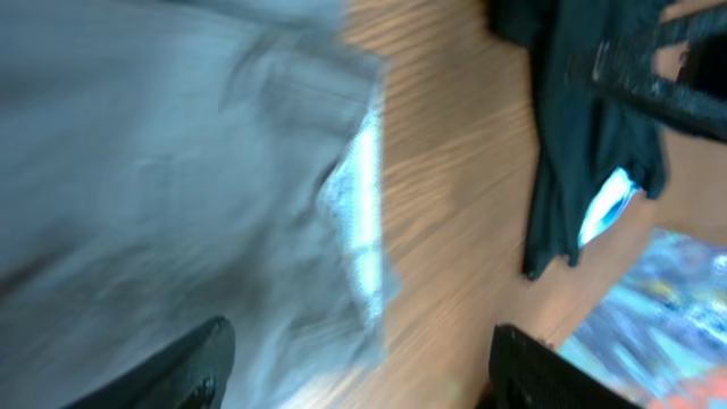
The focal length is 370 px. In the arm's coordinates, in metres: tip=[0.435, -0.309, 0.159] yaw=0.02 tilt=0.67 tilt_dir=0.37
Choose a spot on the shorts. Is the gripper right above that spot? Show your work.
Shorts: at (172, 170)
Where the gripper would land: (202, 207)
Gap right in the picture ≈ -0.014 m
Gap up in the picture ≈ 0.024 m
Picture right, in the arm's axes = (cos(yaw), sin(yaw)) = (cos(0.02), sin(0.02)) = (1.000, 0.020)
Picture up, in the arm's axes = (-sin(yaw), cos(yaw)) = (-0.020, 1.000)
Move = gap right × picture right + gap up × picture up = -0.014 × (1.000, 0.020) + 0.024 × (-0.020, 1.000) = (-0.014, 0.024) m
Target = tip + move = (0.435, -0.309) + (-0.014, 0.024) = (0.421, -0.285) m
Length of the move = √((-0.014)² + 0.024²) = 0.028 m
Lined up (within 0.02 m)? 0.028 ≥ 0.02, so no
